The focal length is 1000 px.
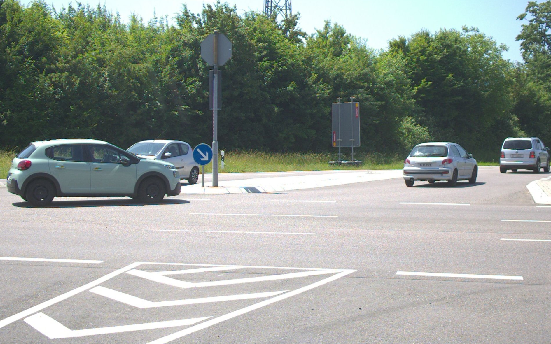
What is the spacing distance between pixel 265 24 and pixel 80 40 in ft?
37.9

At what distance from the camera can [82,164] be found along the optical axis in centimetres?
2251

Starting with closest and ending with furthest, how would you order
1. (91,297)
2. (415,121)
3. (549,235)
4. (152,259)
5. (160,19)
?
(91,297) < (152,259) < (549,235) < (160,19) < (415,121)

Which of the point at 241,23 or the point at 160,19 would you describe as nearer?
the point at 241,23

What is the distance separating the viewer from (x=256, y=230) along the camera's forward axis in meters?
17.3

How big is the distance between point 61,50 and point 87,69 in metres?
2.57

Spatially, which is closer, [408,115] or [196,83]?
[196,83]

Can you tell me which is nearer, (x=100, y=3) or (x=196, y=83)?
(x=196, y=83)

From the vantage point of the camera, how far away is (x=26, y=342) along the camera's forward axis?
25.4ft

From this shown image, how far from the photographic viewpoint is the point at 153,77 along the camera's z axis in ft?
193

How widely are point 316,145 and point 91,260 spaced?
176 feet

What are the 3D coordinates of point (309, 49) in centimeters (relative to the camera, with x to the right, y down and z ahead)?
(239, -860, 7076)

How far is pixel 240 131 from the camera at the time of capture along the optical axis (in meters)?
63.6

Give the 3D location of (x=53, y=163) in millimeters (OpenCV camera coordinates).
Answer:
(-4957, -183, 22298)

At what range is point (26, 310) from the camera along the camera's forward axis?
362 inches

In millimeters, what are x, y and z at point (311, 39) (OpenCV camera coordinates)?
(2580, -9382, 71384)

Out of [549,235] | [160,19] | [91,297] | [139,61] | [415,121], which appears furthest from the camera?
[415,121]

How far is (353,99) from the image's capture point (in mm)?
69482

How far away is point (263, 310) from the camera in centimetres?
946

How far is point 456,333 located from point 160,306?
287 centimetres

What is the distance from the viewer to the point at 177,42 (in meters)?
63.8

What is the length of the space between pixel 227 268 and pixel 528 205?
41.7 ft

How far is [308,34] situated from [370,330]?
2598 inches
